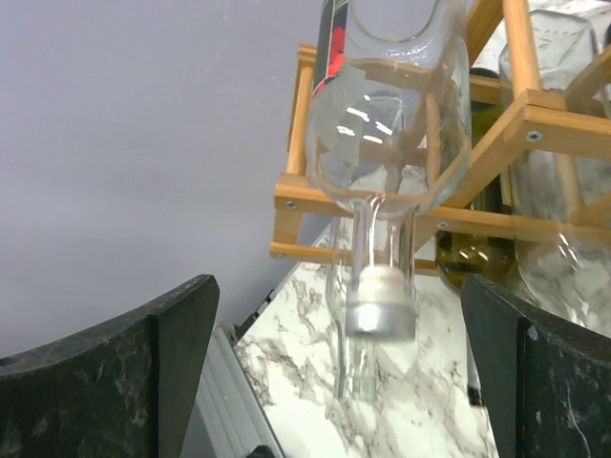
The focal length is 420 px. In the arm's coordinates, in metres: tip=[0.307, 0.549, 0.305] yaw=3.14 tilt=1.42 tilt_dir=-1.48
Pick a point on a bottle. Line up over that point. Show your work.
Bottle: at (470, 253)
Where the gripper would land: (405, 319)
Error right in the image ≈ -0.004 m
Error up in the image ≈ 0.088 m
Image right, in the arm's axes = (cos(yaw), sin(yaw)) = (cos(3.14), sin(3.14)) = (-1.000, 0.002)
Image up, in the arm's axes = (-sin(yaw), cos(yaw)) = (-0.002, -1.000)
Move = error right × image right + error up × image up = -0.004 × (-1.000, 0.002) + 0.088 × (-0.002, -1.000) = (0.004, -0.088) m
New position = tip + move = (0.307, 0.549) + (0.004, -0.088) = (0.311, 0.461) m
Distance to move = √(0.004² + (-0.088)²) = 0.088 m
Lined up before moving (within 0.02 m)? 0.088 ≥ 0.02, so no
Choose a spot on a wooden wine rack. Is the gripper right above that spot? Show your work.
Wooden wine rack: at (571, 134)
Where the gripper would land: (405, 319)
Error right in the image ≈ 0.086 m
Error up in the image ≈ 0.077 m
Image right, in the arm's axes = (cos(yaw), sin(yaw)) = (cos(3.14), sin(3.14)) = (-1.000, 0.002)
Image up, in the arm's axes = (-sin(yaw), cos(yaw)) = (-0.002, -1.000)
Move = error right × image right + error up × image up = 0.086 × (-1.000, 0.002) + 0.077 × (-0.002, -1.000) = (-0.086, -0.077) m
New position = tip + move = (0.307, 0.549) + (-0.086, -0.077) = (0.221, 0.472) m
Distance to move = √((-0.086)² + (-0.077)²) = 0.115 m
Lined up (within 0.02 m)? 0.115 ≥ 0.02, so no
